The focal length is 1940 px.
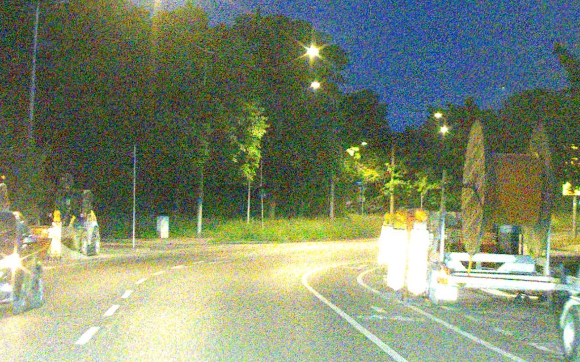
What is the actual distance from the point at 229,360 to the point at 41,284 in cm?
1077

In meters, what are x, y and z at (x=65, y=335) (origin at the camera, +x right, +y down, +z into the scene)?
(-2.55, 1.75, 21.96)

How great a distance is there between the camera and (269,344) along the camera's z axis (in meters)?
20.9

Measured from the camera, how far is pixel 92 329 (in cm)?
2285

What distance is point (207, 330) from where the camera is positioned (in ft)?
75.6

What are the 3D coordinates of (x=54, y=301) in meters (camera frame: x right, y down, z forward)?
(-3.53, 1.80, 29.06)

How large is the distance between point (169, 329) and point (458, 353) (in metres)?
3.99

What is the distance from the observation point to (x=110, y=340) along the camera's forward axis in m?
21.2

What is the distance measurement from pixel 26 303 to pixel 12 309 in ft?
5.39

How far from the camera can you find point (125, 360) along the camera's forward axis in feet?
61.2

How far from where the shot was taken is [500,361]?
1992cm

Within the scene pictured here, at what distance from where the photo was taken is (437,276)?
110ft

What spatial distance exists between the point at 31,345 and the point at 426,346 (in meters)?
4.37

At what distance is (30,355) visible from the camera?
19.2 m

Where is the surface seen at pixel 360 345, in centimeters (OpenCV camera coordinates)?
(76, 178, 2115)

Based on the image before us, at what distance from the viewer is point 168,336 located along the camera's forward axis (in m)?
21.9
